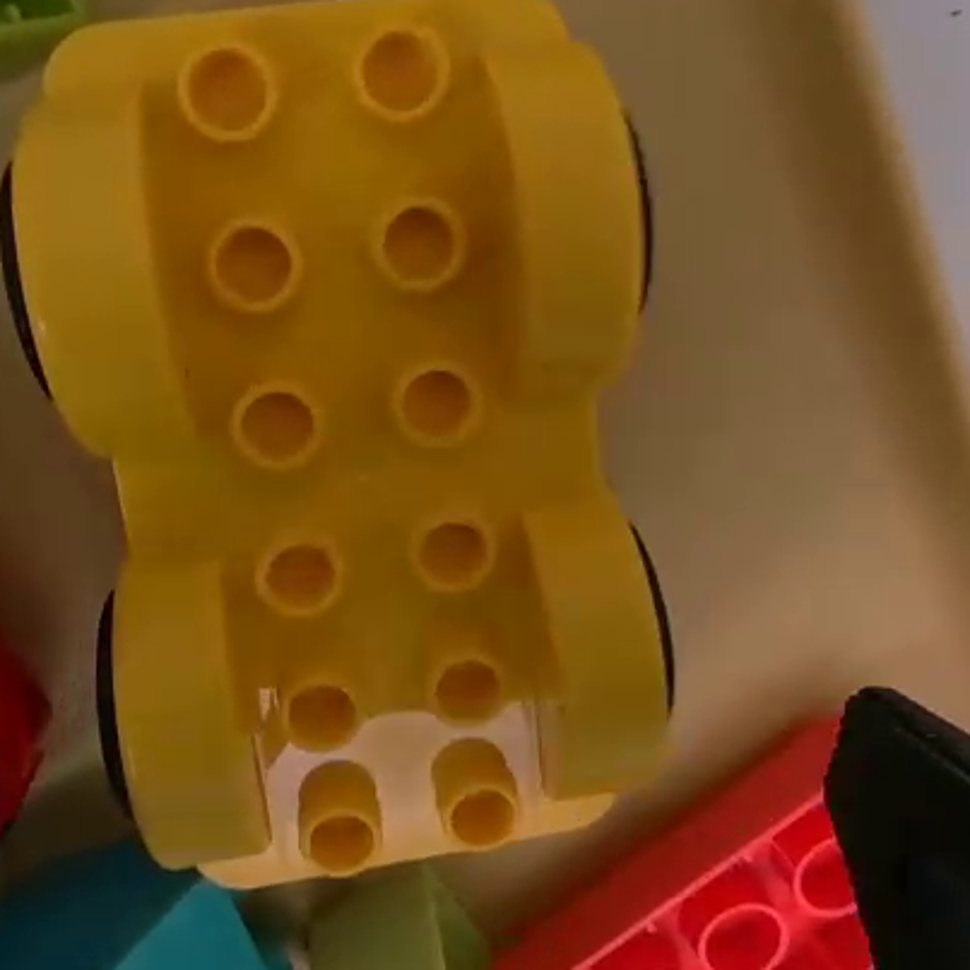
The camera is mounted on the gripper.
1. In this image, should the gripper shift left or right to widen the gap between itself and the long red brick at x=713, y=891?
1. left 2. right
1
2. Approaching the long red brick at x=713, y=891: gripper down or up in the image?
1. up 2. down
2
